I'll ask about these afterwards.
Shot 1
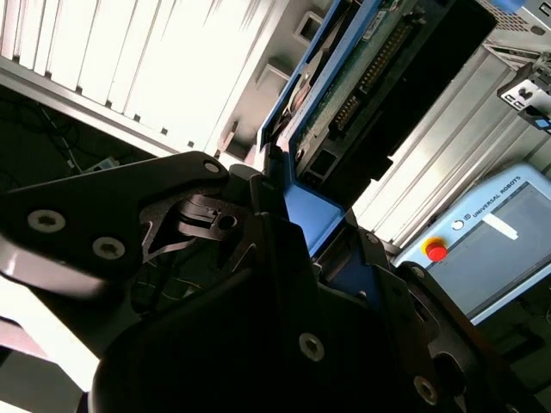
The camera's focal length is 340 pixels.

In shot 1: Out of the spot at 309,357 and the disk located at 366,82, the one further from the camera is the disk located at 366,82.
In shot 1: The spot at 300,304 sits 75 mm from the camera.
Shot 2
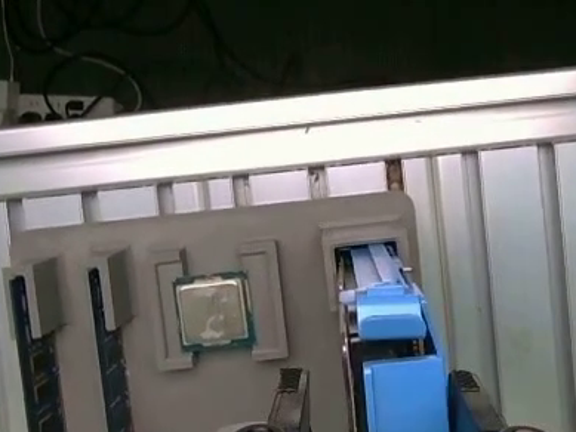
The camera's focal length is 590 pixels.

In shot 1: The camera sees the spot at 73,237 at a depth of 67 mm.
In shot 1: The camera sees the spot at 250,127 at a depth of 466 mm.
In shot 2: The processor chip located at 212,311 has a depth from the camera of 296 mm.
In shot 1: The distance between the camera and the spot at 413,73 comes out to 112 mm.
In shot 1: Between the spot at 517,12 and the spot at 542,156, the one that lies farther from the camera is the spot at 542,156.
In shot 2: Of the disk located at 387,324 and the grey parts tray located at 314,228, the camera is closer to the disk.
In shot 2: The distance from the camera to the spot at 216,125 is 305 mm.
